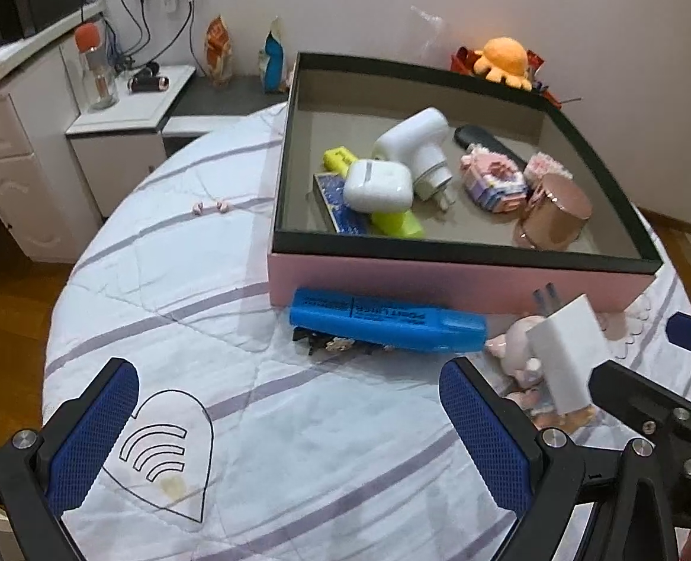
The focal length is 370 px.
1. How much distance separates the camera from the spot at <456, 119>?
13.7 inches
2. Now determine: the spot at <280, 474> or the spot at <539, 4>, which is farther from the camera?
the spot at <539, 4>
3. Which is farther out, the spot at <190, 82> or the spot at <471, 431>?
the spot at <190, 82>
